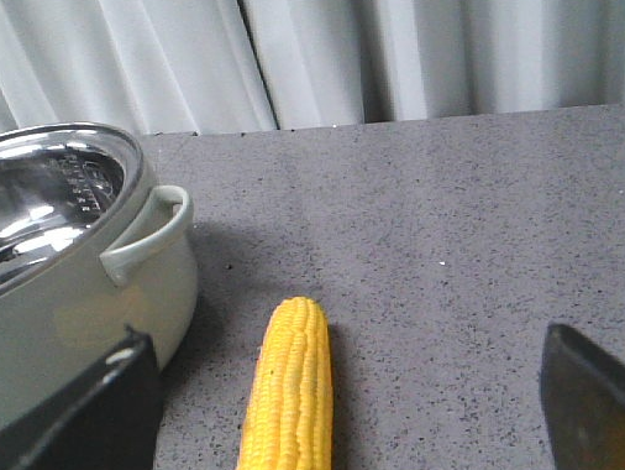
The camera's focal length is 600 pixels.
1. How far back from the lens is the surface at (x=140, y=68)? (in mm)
747 mm
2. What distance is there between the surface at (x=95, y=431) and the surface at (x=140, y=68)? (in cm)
71.6 cm
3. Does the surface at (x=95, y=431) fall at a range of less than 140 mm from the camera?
yep
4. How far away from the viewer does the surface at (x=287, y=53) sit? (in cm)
67.7 cm
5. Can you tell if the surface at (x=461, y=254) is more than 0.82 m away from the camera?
nope
